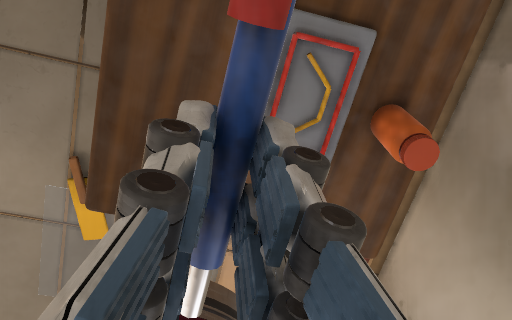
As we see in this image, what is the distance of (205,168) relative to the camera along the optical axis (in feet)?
0.354

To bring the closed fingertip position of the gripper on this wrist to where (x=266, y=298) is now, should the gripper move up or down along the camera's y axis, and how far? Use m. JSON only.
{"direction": "down", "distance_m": 0.025}

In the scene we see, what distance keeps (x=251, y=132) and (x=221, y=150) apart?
0.012m

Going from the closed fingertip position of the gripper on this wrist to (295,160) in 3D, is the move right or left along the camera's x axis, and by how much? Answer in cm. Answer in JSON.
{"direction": "right", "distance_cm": 2.2}

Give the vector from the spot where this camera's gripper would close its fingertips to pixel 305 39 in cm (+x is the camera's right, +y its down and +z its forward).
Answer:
(7.6, -17.0, 42.5)

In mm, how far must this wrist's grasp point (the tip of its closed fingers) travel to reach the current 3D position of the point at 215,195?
6

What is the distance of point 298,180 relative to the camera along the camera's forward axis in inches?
4.53

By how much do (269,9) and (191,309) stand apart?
12.2 cm

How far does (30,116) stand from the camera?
1.417 meters

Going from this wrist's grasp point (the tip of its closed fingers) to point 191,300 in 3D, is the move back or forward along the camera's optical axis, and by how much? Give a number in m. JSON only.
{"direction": "forward", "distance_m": 0.028}

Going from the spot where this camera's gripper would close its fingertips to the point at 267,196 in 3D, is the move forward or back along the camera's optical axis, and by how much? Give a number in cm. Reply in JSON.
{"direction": "back", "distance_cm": 2.8}

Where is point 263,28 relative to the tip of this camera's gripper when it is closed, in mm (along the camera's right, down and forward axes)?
(13, -50, -18)

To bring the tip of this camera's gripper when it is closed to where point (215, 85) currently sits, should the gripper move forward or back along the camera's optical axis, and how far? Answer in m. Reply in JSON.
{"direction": "forward", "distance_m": 0.461}

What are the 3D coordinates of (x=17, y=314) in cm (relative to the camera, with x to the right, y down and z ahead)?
(-96.0, 62.2, 175.5)

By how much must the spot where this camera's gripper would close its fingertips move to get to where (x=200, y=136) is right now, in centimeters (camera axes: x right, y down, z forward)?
(-0.5, -1.8, -2.2)

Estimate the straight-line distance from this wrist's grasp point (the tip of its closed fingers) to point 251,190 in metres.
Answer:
0.016

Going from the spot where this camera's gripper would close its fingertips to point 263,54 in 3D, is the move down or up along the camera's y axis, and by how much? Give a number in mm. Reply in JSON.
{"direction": "up", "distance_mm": 43}

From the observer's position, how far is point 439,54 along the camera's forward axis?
0.613m

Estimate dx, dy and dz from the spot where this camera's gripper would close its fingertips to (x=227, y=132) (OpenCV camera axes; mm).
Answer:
(1, -20, -4)
